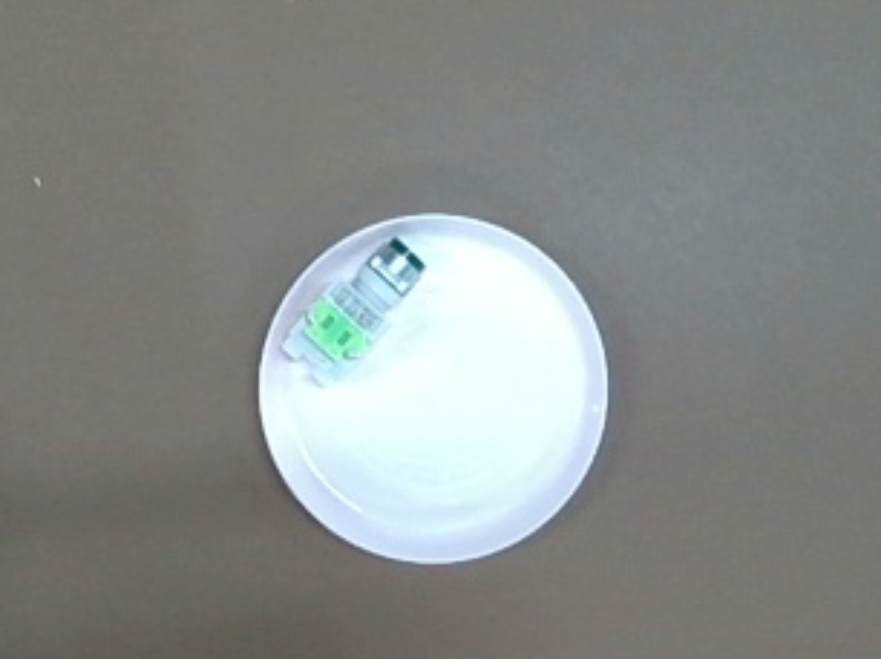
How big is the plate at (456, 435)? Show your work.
Physical size ≈ 18.5 cm
Edge pixels: (433, 214), (433, 562)
Size in the image = 562 − 214 = 348 px
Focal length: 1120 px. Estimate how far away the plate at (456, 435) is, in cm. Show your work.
Distance = focal length × physical size ÷ size in the image = 1120 × 18.5 ÷ 348 = 59.5 cm
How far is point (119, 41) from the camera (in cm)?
58.7
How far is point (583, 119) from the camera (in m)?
0.59
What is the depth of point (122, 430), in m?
0.61
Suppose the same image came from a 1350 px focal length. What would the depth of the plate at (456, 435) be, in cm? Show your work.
Distance = focal length × physical size ÷ size in the image = 1350 × 18.5 ÷ 348 = 71.8 cm
